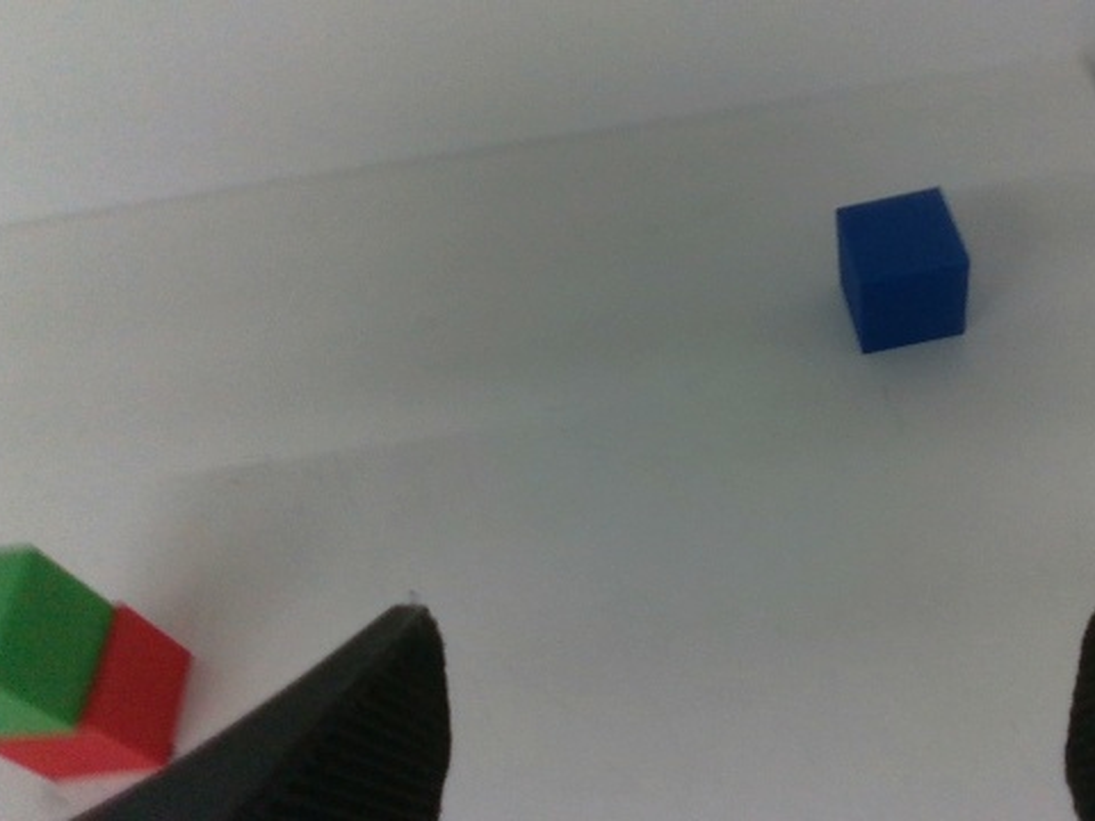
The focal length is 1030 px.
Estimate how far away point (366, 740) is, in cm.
9.4
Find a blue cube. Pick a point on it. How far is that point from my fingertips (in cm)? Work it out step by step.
Where the fingertips would meet: at (760, 682), depth ~ 11.9 cm
Blue cube: at (902, 270), depth ~ 46.6 cm
Forward = object depth - fingertip depth = 46.6 - 11.9 = 34.7 cm
Right of the fingertips ~ 8.3 cm
Down from the fingertips ~ -9.4 cm
Total distance = sqrt(forward**2 + right**2 + down**2) = sqrt(34.7**2 + 8.3**2 + (-9.4)**2) = 36.9 cm
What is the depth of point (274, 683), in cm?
44.6
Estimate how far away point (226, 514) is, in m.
0.502
